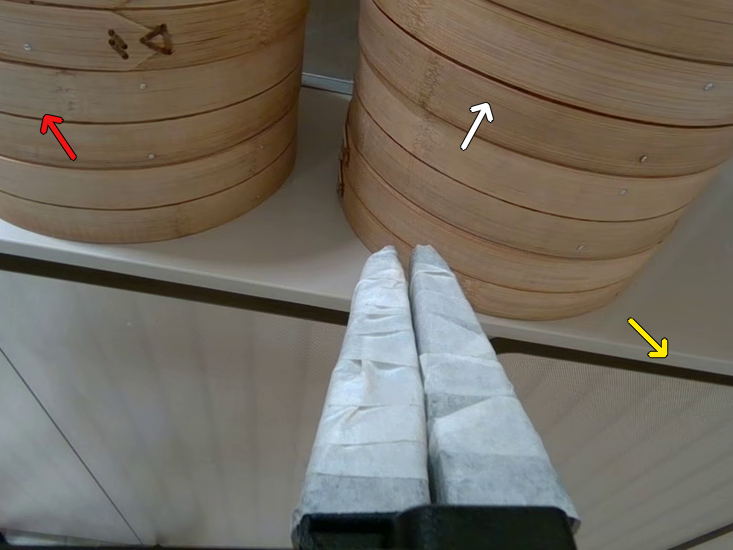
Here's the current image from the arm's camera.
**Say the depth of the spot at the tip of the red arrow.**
approx. 28.9 cm

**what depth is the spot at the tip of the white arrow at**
approx. 25.7 cm

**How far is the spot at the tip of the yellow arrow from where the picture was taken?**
approx. 39.1 cm

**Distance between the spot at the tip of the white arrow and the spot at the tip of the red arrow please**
approx. 25.6 cm

